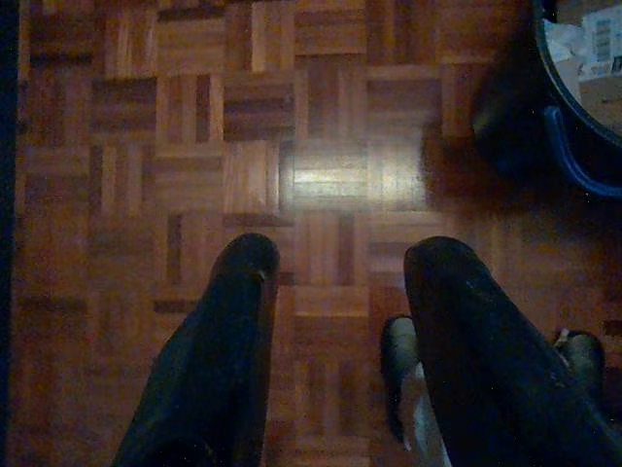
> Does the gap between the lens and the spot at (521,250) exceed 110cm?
nope
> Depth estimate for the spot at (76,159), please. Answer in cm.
approx. 70.6cm
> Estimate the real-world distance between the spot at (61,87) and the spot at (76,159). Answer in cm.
approx. 13.8cm
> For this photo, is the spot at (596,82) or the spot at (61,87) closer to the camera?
the spot at (596,82)
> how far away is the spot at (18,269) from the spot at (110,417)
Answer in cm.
approx. 31.6cm
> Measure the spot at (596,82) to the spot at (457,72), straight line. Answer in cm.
approx. 23.5cm
